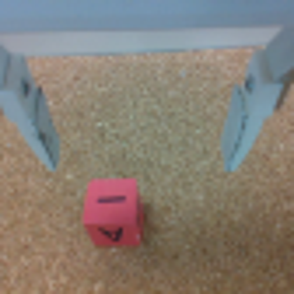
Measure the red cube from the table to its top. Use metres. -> 0.04
